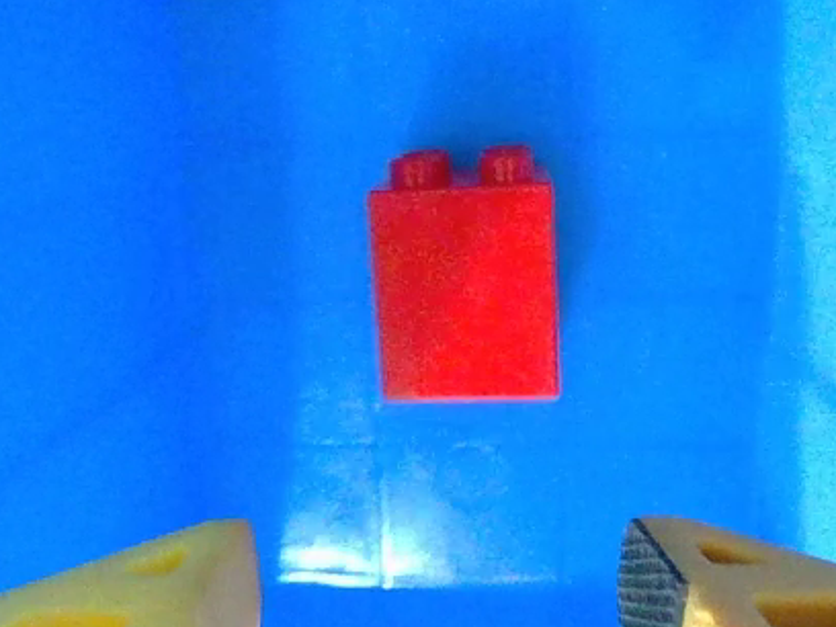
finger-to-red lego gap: 0.055 m.
